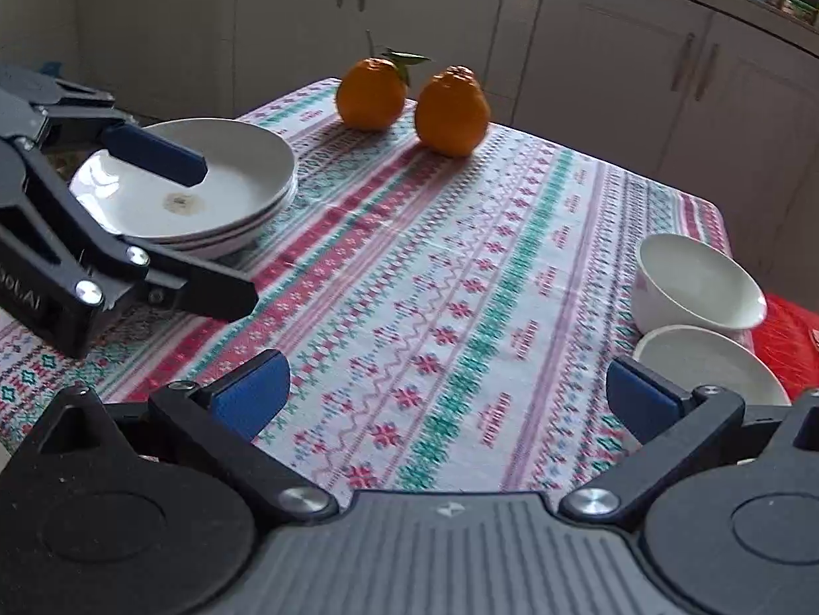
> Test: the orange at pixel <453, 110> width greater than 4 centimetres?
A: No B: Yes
B
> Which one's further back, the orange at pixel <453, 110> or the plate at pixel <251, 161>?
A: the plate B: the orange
B
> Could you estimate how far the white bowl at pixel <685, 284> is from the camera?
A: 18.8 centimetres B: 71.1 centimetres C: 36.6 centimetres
C
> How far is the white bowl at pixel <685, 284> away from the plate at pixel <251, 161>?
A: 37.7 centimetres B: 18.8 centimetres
A
